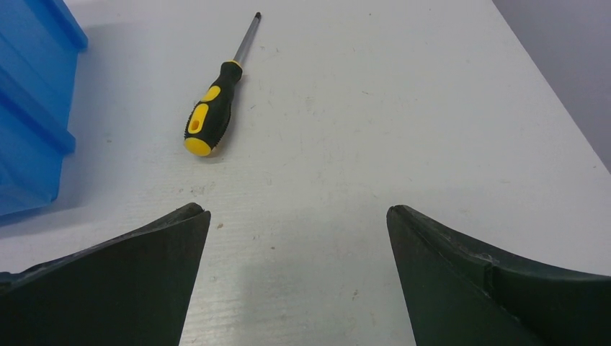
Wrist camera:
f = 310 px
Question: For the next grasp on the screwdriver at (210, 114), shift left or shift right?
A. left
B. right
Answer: A.

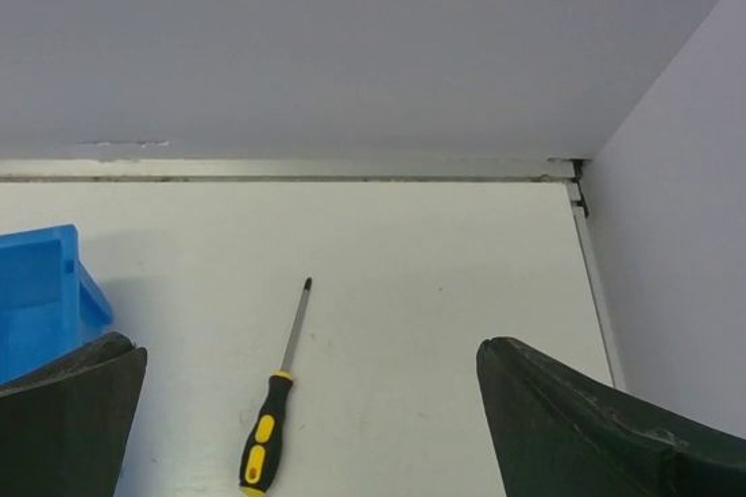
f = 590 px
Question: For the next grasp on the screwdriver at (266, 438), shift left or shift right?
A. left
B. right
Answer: A.

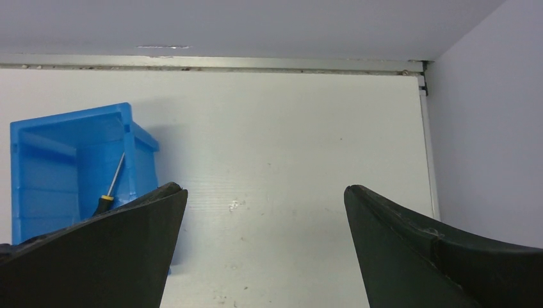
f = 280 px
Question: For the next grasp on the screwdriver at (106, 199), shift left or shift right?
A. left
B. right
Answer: A.

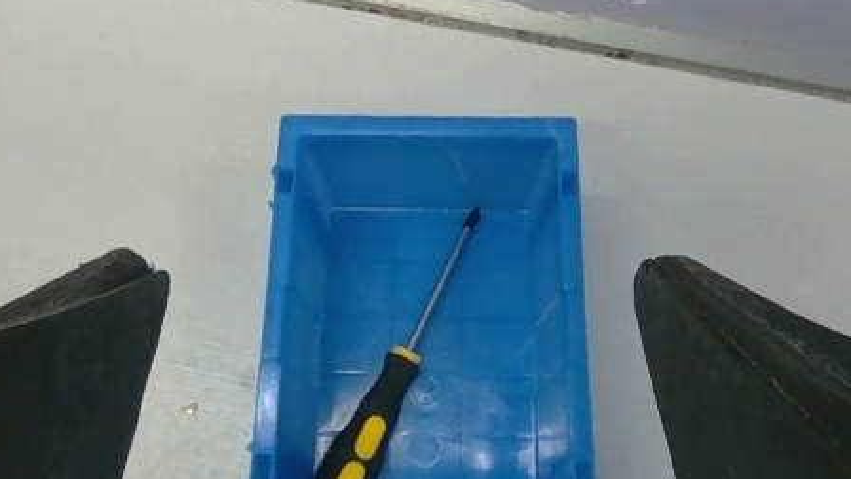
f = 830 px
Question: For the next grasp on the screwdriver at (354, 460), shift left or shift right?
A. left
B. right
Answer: A.

